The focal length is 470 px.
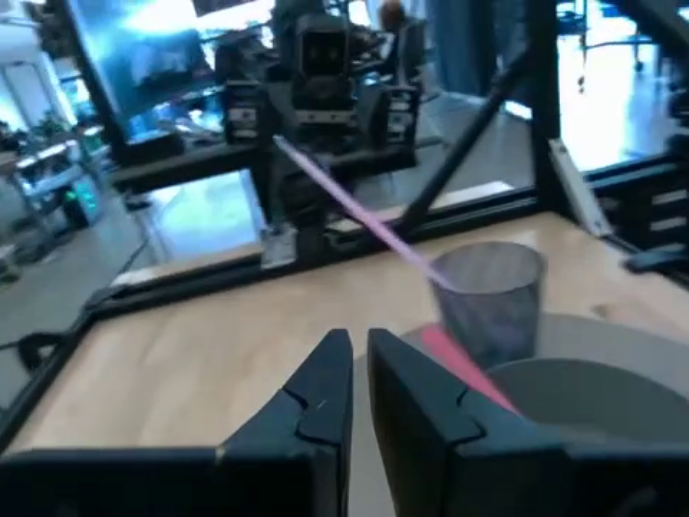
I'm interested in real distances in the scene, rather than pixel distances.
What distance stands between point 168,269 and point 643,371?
0.690m

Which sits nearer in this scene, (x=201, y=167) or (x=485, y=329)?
(x=485, y=329)

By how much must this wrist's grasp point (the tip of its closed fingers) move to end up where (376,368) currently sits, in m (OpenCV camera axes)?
(0.004, 0.001, -0.017)

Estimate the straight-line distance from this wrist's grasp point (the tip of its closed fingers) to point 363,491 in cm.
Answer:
28.0

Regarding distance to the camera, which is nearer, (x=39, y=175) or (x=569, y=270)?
(x=569, y=270)

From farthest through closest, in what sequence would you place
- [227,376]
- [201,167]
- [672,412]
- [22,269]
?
1. [22,269]
2. [201,167]
3. [227,376]
4. [672,412]

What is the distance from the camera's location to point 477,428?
0.063 meters

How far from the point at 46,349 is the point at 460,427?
727mm

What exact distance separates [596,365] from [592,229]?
35.0 centimetres

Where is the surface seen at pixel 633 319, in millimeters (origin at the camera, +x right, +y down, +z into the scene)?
(273, 58, 458)

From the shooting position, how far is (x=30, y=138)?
4.280 metres

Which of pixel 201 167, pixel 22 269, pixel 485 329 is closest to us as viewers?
pixel 485 329

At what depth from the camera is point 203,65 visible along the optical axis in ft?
4.697

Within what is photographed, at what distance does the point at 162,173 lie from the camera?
42.35 inches

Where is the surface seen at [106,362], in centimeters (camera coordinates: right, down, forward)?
(-31.2, 13.7, 58.6)

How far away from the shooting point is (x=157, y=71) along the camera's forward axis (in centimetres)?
117.1

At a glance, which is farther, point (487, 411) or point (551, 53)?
point (551, 53)

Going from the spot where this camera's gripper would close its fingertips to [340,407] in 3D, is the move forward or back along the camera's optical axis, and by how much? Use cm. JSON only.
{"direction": "back", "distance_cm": 4.1}

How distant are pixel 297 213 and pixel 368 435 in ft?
1.208

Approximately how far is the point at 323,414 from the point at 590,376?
0.322 metres

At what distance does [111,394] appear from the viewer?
0.522m

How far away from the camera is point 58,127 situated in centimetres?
450.7

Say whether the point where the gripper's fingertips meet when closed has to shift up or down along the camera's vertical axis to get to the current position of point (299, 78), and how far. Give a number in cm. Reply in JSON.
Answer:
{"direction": "up", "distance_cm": 18.4}

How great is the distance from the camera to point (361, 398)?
435mm

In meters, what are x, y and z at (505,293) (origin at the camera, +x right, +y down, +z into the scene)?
(0.115, 0.025, 0.342)

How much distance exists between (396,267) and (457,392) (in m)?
0.583

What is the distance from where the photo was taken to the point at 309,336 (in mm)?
546
